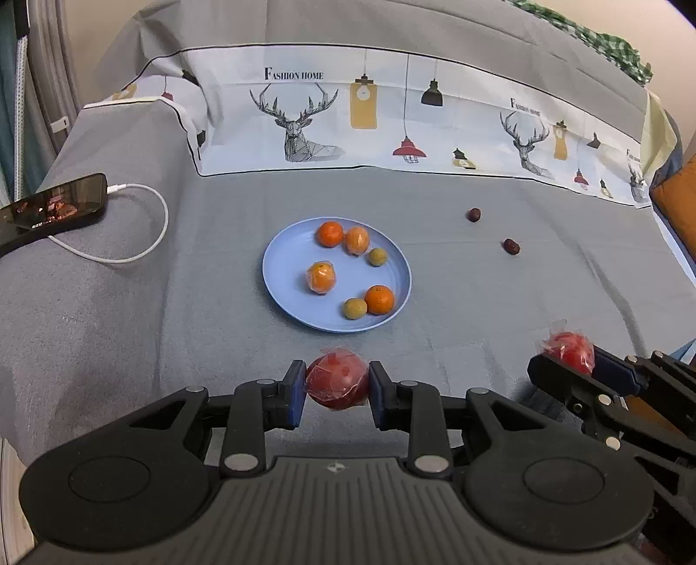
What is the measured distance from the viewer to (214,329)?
379 millimetres

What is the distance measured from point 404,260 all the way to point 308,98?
17.34 inches

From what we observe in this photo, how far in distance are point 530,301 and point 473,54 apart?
1.980 ft

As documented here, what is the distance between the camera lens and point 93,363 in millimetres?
212

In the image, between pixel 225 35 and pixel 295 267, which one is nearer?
pixel 295 267

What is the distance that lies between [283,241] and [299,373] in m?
0.353

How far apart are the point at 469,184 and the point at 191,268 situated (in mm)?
579

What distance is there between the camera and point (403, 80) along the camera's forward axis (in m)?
0.617

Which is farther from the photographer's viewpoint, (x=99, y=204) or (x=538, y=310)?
(x=538, y=310)

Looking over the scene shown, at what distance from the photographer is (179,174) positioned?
0.447 meters

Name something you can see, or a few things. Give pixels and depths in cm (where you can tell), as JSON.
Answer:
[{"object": "sheeted bed", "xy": [131, 348], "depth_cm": 27.0}, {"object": "charging phone", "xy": [57, 204]}]

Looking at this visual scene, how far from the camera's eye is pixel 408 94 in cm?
63.8

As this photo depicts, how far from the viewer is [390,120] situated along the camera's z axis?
0.666 meters

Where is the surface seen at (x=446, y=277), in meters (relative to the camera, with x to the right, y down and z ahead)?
(0.164, -0.020, 0.477)

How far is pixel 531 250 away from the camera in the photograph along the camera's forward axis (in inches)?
21.42

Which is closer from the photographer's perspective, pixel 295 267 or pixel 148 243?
pixel 148 243

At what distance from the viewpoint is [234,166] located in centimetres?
58.5

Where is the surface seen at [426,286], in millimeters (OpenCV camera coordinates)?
(128, -6, 463)
